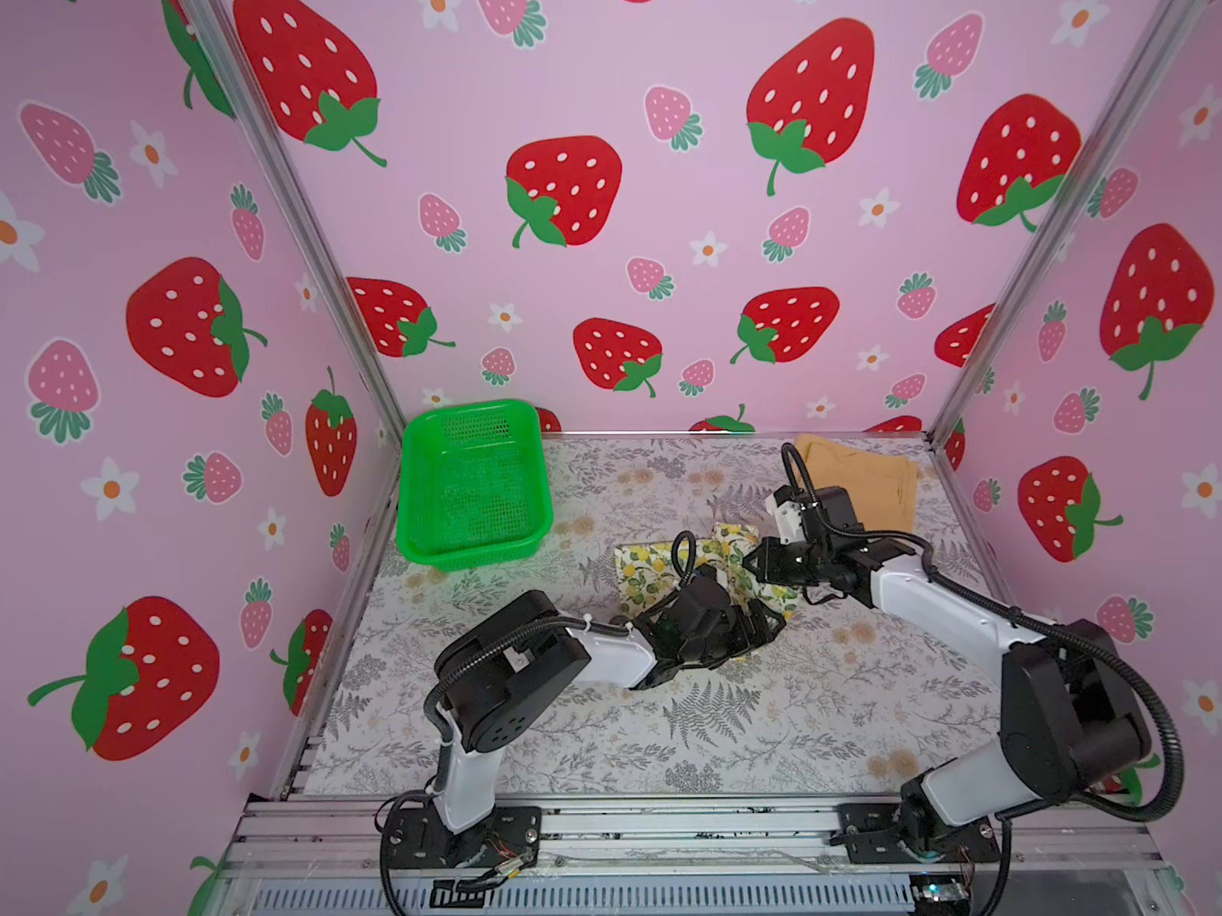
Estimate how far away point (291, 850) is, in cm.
75.7
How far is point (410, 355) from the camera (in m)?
1.108
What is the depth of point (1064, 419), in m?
0.905
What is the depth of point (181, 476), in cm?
67.5
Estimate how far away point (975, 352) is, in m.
1.102
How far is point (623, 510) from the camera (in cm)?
111.4
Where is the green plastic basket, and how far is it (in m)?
(474, 491), 1.138 m
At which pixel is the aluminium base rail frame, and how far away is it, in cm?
(277, 858), 74.2 cm
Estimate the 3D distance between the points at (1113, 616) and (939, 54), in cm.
82.0
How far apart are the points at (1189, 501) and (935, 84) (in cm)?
64.4
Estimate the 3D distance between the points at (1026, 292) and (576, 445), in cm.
89.2
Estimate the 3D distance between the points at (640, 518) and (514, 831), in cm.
56.1
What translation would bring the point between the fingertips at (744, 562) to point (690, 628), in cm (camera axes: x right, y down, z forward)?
-10.2, 6.5, -16.9
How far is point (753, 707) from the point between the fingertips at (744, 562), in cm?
22.4
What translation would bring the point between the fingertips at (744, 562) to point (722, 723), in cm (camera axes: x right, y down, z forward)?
-4.3, 23.9, -5.2
